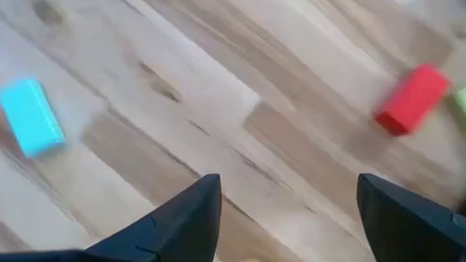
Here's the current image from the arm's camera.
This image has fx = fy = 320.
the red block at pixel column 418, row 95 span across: 3 centimetres
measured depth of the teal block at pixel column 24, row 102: 27 centimetres
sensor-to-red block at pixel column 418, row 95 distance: 27 centimetres
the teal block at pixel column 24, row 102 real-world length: 7 centimetres
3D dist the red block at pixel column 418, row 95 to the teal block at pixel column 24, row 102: 33 centimetres
